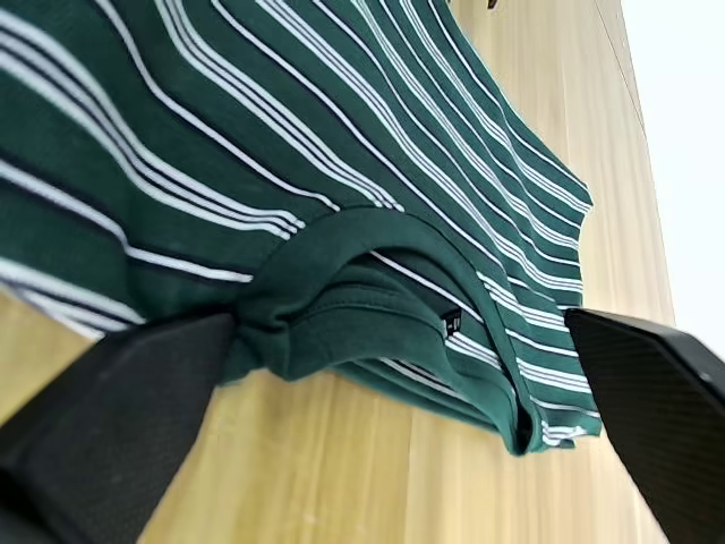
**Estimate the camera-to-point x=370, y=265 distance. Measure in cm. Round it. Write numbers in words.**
fourteen centimetres

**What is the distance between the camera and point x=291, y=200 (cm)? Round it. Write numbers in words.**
twelve centimetres

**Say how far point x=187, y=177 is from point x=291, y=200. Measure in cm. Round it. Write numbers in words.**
four centimetres

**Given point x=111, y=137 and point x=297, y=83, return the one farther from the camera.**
point x=297, y=83

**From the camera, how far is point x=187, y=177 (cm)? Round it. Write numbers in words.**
twelve centimetres

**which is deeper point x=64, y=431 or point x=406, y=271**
point x=406, y=271

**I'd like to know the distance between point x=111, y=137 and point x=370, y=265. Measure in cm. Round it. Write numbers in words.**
ten centimetres

